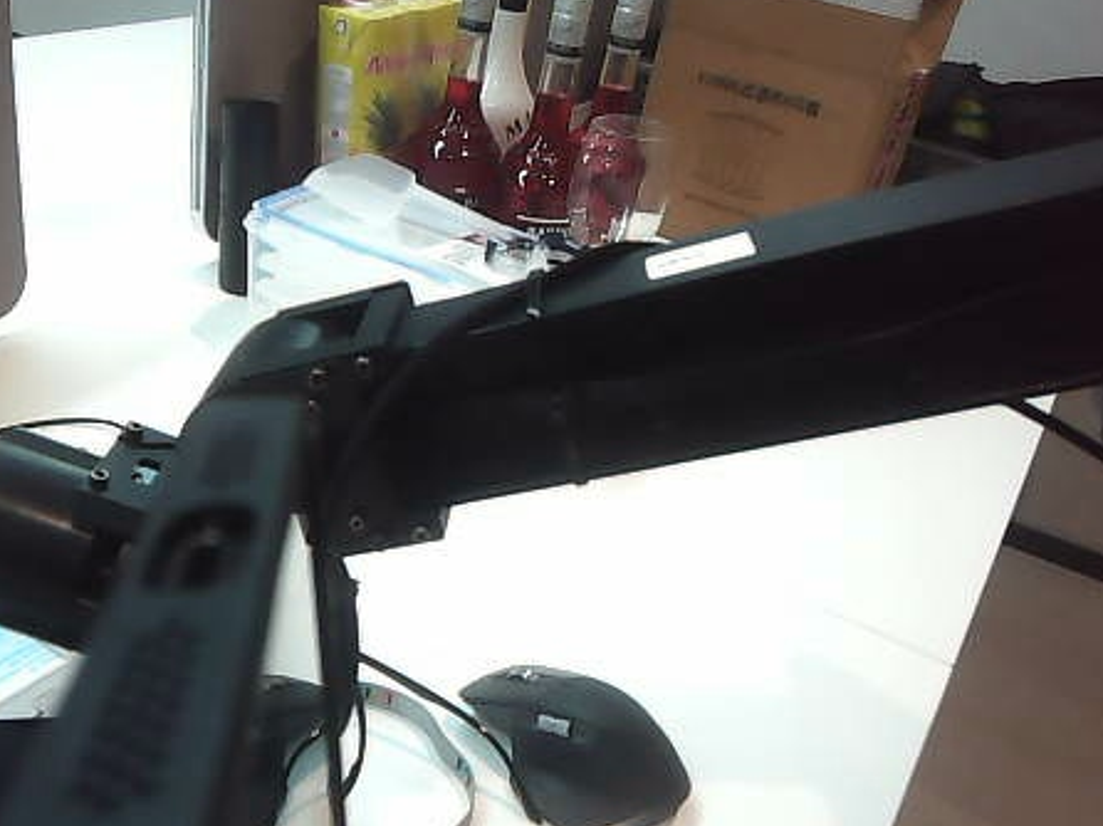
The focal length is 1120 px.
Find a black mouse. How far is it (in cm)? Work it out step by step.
Position in the image: (602, 772)
Edge pixels: (521, 783), (639, 706)
Size in the image = sqrt((639 - 521)**2 + (783 - 706)**2) = 141 px
True size ~ 7.0 cm
Distance from the camera = focal length * true size / size in the image = 1120 * 7.0 / 141 = 55.6 cm
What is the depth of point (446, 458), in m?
0.29
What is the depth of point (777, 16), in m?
1.11
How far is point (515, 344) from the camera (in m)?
0.28
